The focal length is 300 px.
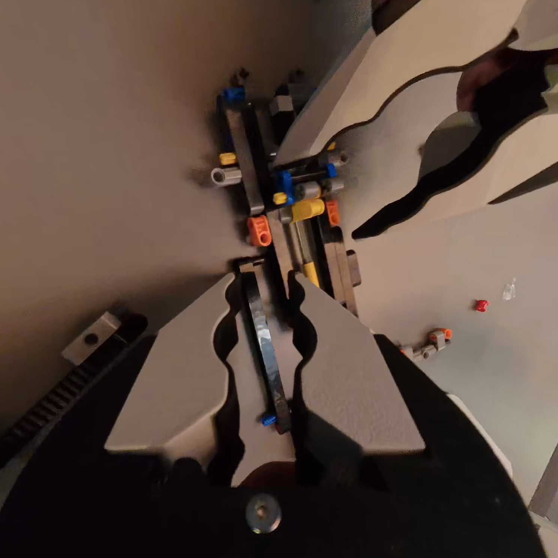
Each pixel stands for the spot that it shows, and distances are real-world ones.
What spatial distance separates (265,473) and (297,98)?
19.9 cm

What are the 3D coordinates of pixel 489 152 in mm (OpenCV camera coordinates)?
(84, -50, 131)

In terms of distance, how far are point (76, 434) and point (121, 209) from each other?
0.102 m

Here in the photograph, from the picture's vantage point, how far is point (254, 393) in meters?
0.166

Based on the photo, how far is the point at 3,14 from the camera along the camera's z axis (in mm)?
117

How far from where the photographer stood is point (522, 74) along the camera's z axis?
136mm

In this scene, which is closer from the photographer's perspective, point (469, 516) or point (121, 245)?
point (469, 516)

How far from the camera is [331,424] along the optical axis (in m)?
0.065

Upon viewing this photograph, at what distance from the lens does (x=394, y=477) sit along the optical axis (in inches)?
2.21

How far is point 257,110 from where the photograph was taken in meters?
0.157

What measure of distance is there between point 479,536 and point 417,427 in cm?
2.0

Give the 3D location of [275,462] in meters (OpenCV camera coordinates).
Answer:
(-0.003, 0.109, 0.169)

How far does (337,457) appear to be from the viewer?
0.066m

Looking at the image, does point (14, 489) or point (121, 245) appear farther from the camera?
point (121, 245)

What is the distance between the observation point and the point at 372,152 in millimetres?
204

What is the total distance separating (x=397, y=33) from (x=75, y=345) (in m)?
0.156

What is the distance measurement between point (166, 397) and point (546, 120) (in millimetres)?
158

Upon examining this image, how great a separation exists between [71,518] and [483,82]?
21.0 cm

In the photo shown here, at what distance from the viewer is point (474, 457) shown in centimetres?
6.0

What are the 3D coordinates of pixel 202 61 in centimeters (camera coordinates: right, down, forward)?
(-3.8, -10.2, 15.2)
